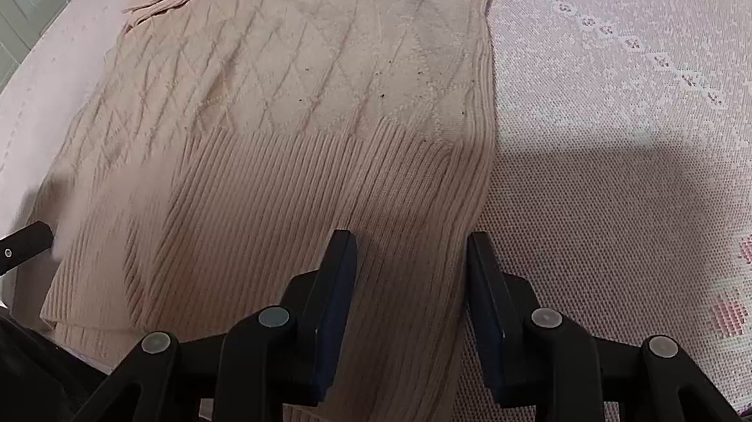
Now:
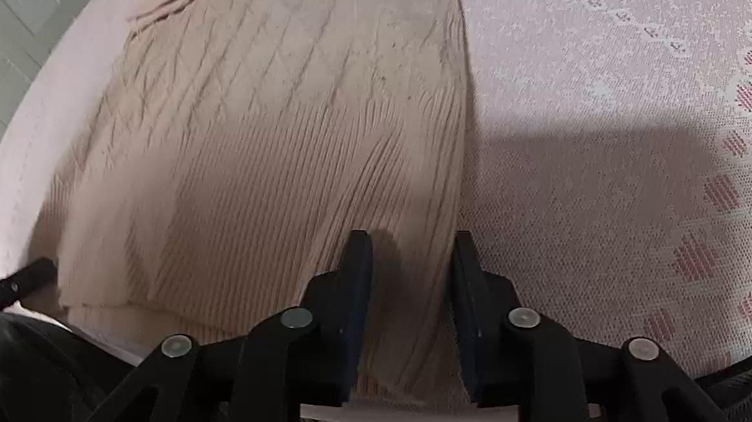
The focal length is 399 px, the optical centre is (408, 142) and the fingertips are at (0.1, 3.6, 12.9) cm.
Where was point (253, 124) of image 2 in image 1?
[265, 142]
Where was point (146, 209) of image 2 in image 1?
[147, 225]
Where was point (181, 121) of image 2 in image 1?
[186, 126]
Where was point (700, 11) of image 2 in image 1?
[733, 60]
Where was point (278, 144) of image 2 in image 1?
[293, 169]
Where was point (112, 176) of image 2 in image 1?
[107, 180]
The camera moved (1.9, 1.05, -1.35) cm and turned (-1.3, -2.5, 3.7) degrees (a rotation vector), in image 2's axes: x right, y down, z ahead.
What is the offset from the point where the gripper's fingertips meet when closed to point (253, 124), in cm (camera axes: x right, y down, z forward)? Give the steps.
Same point in image 1: (265, 142)
Lens distortion: small
With the camera's turn undone = (265, 142) rotated by (1.3, 2.5, -3.7) degrees = (284, 142)
Shift in x = 284 - 253 = 31 px
Pixels from centre = 284 - 408 = -124 px
Depth = (focal length * move right - pixels from centre * move ahead) / shift = (399 * 1.9 - (-124) * (-1.35)) / 31 = (758.1 - 167.4) / 31 = 590.7 / 31 = 19.1 cm
Right of the camera: about -7.9 cm
Down from the camera: about -0.9 cm
From the fingertips = (right, down, depth) - fingertips = (-7.9, -0.9, 19.1) - (0.1, 3.6, 12.9) = (-8.0, -4.5, 6.2) cm
Between the fingers? no
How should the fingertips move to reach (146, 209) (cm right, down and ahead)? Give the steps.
Same point in image 1: (147, 225)
Lens distortion: too large to triangulate
Depth: about 17.7 cm
Right of the camera: about -14.0 cm
Down from the camera: about 3.6 cm
From the fingertips = (right, down, depth) - fingertips = (-14.0, 3.6, 17.7) - (0.1, 3.6, 12.9) = (-14.1, 0.0, 4.8) cm
Between the fingers? no
